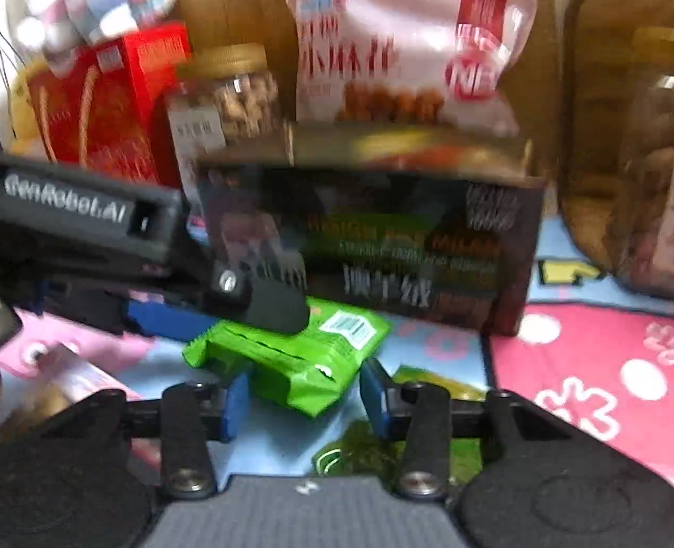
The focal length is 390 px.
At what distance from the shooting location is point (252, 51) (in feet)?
1.010

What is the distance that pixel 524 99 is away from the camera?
1.021 feet

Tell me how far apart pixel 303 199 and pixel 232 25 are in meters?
0.319

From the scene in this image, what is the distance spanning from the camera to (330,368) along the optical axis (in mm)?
137

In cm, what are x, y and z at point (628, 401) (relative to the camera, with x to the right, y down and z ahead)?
(14.5, 6.1, 14.6)

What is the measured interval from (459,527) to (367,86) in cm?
31.7

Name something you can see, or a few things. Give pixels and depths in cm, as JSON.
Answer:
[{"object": "red carton", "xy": [104, 99], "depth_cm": 32.5}]

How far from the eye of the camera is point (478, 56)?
26.6cm

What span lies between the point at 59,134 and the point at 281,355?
43.9cm

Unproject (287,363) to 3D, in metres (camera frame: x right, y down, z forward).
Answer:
(-0.018, 0.032, 0.137)

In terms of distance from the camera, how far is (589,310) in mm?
206

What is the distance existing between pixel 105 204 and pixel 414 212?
0.461 feet

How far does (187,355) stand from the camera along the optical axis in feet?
0.586

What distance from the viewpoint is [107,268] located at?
0.087 meters

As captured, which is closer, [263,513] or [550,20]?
[263,513]

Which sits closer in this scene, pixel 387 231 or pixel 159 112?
pixel 387 231

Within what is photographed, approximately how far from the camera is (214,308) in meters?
0.113

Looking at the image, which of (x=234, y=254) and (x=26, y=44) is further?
(x=26, y=44)
